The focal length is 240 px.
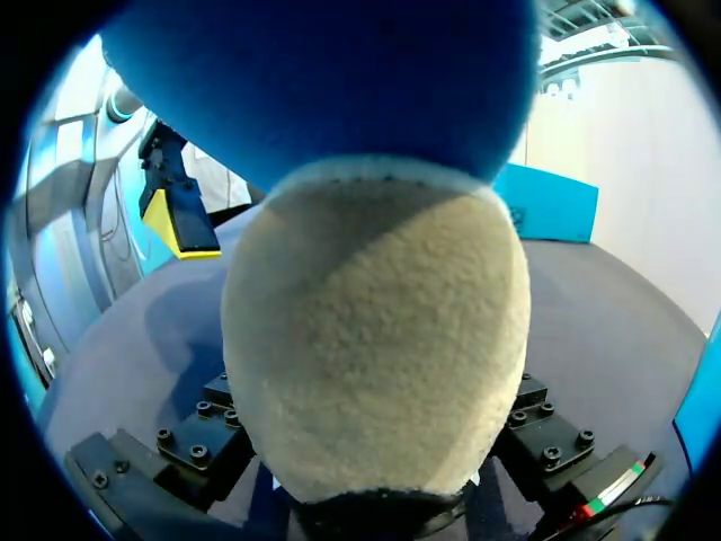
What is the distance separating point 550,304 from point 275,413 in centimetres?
25.8

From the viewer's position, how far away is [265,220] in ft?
0.161

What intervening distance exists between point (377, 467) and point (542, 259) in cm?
37.8

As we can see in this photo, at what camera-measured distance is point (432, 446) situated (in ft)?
0.141

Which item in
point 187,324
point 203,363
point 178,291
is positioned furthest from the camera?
point 178,291

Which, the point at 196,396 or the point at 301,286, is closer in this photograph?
the point at 301,286

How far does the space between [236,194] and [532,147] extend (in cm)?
266.0

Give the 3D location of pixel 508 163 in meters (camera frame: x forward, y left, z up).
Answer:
(0.329, -0.228, 0.195)

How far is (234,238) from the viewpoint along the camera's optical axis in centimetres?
41.7

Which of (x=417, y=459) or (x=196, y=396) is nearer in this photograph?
(x=417, y=459)

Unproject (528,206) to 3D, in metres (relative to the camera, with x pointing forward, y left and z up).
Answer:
(0.364, -0.285, 0.132)

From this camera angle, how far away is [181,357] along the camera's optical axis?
0.456 feet

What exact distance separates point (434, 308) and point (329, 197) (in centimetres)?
3.1

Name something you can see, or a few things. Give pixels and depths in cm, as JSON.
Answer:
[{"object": "insole", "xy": [377, 337], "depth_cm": 4.5}]

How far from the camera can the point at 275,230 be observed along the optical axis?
1.88 inches

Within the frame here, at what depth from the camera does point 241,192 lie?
32.49 inches

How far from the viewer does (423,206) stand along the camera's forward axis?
0.046 meters

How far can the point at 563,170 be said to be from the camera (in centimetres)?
156.7
